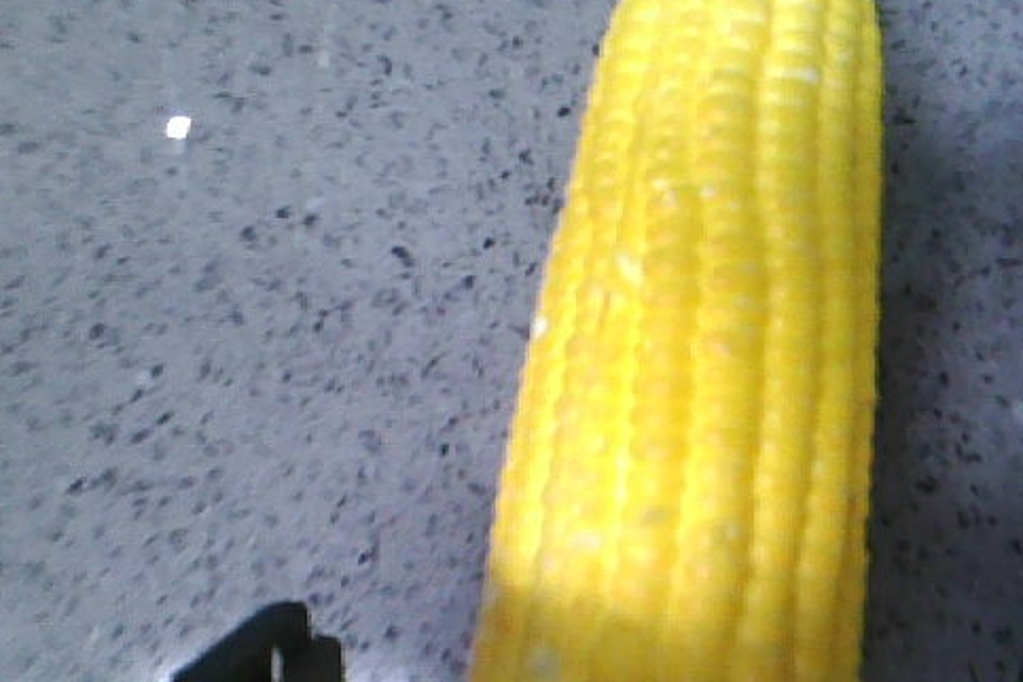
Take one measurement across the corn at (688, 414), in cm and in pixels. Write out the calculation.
True span ≈ 4.5 cm
Edge pixels: (519, 399), (870, 431)
Apparent span = √((870 − 519)² + (431 − 399)²) = 352 px
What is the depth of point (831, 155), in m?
0.14
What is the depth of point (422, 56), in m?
0.18
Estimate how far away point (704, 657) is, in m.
0.11
